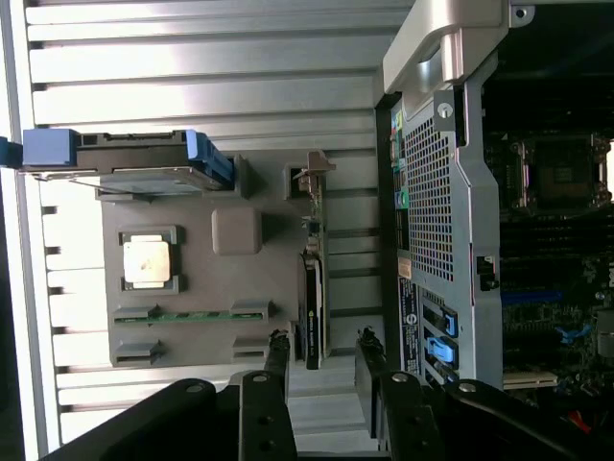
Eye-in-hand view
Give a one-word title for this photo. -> Hardware
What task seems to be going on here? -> A gripper seems to be handling computer parts set out on a grey tray beside an open computer case.
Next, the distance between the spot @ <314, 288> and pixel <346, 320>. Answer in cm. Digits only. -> 10.1
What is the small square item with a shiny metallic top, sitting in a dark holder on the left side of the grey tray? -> It looks like a computer processor.
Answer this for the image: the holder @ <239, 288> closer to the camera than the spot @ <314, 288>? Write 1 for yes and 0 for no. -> 0
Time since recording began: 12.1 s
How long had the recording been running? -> The recording had been running for 12.1 s.
